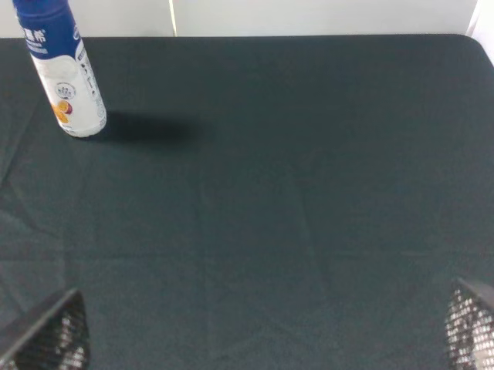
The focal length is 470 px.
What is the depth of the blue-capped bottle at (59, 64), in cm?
44.2
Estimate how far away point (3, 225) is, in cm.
43.7
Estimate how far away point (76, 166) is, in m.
0.49
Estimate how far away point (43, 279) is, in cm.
40.1
